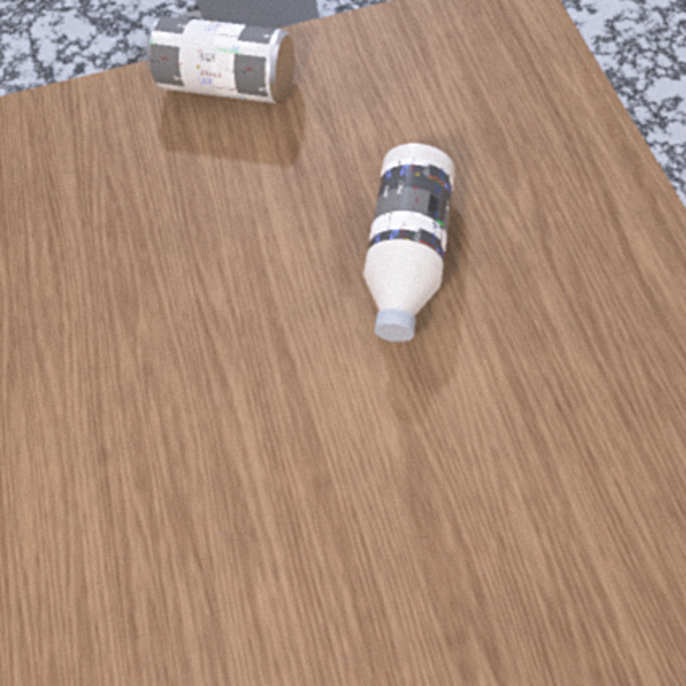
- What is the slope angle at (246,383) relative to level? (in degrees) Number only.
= 0
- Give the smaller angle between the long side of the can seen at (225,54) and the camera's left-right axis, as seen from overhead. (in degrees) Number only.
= 13
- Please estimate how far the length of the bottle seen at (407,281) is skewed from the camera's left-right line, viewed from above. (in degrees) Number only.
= 81
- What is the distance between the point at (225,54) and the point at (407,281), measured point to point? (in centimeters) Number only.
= 28.6
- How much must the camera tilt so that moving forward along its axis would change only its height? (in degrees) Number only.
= 27
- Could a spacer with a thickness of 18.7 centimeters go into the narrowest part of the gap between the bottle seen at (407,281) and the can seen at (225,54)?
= No
